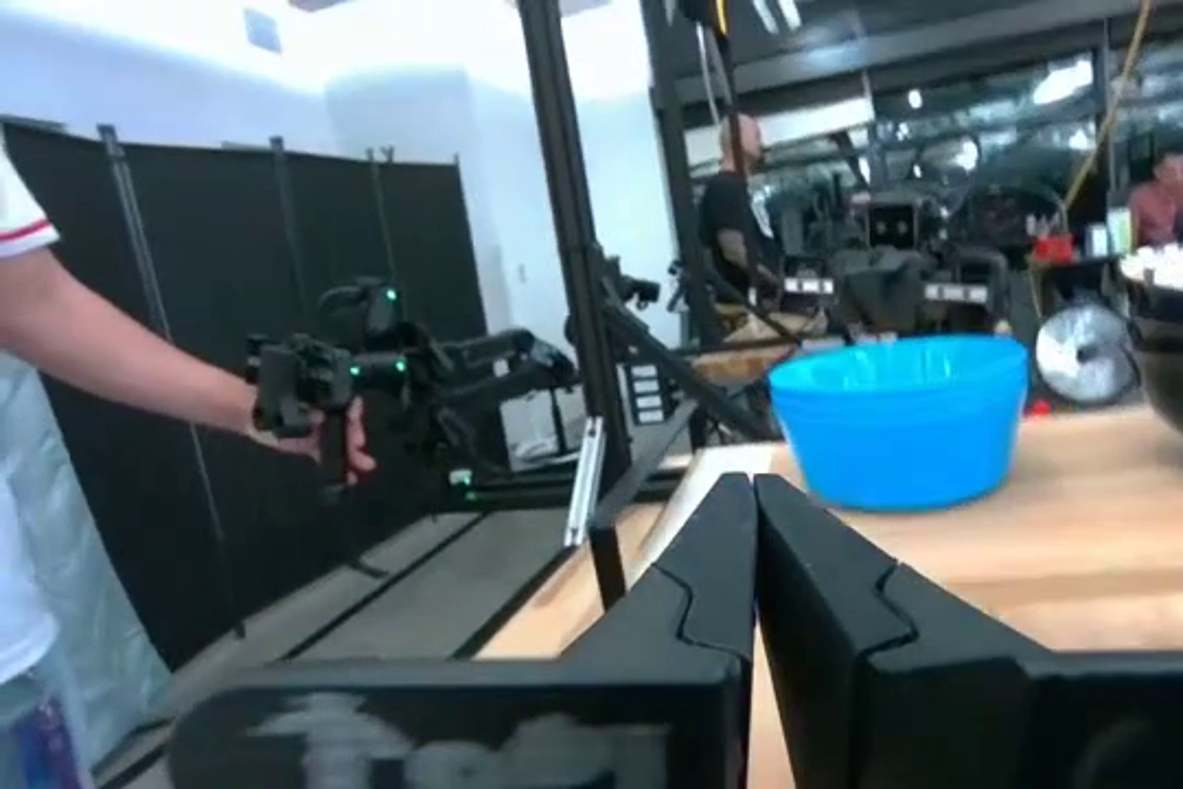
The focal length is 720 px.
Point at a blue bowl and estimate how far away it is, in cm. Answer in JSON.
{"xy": [903, 446], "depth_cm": 30.2}
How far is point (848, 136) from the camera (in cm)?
412.9
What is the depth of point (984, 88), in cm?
404.8
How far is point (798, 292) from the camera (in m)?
0.624
